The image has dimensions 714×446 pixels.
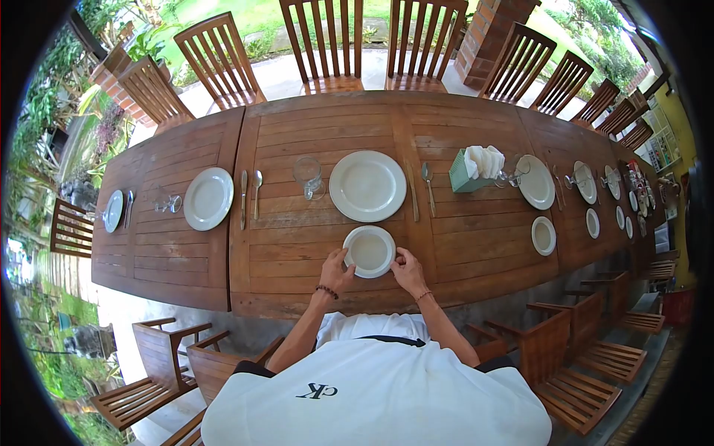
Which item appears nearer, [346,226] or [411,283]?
[411,283]

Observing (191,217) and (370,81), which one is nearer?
(191,217)

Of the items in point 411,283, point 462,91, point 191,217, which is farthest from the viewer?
point 462,91

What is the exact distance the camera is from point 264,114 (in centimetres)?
76.3

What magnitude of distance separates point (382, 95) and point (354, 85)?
0.562 meters

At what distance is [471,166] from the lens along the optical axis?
520mm

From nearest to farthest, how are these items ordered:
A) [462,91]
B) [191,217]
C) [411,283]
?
[411,283] → [191,217] → [462,91]

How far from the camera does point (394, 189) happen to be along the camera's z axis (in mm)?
660

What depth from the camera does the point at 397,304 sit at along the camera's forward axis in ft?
1.986

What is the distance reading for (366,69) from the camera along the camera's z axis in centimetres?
181.5

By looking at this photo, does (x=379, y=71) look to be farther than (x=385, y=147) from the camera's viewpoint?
Yes

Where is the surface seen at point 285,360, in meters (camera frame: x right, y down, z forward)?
(-0.138, 0.283, 0.388)

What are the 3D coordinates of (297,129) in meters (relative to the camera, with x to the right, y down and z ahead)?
(-0.196, -0.315, 0.738)

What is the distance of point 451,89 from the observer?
175.8 cm

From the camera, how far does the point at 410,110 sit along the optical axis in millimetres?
756

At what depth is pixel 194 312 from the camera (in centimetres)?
128.6

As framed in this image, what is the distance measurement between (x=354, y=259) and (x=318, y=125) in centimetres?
46.6

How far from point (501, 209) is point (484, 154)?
25.4 centimetres

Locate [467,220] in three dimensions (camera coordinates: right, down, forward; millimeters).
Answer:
(357, 0, 660)

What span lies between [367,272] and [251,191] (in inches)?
17.55

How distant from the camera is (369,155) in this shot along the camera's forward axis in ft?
2.248

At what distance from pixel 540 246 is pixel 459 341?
522 millimetres

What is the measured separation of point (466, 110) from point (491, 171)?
1.199 feet
